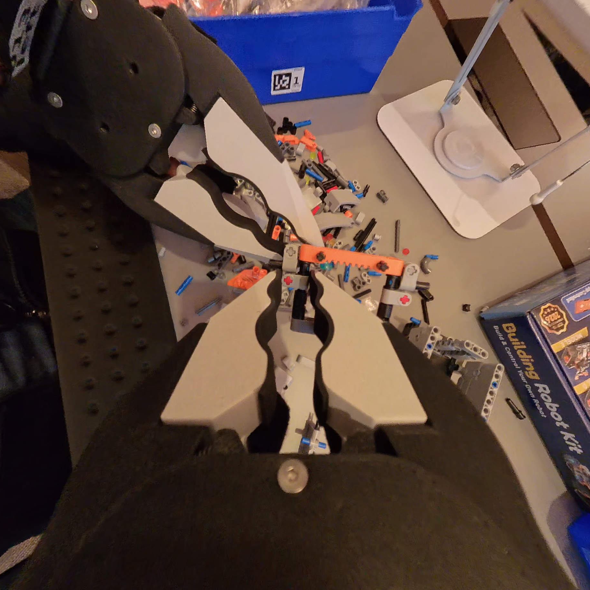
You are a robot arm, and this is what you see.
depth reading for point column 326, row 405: 7.2 centimetres
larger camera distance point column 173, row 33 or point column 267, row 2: point column 267, row 2
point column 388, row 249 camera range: 32.3 centimetres
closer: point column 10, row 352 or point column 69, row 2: point column 69, row 2
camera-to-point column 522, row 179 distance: 37.1 centimetres
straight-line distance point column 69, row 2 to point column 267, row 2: 27.5 centimetres
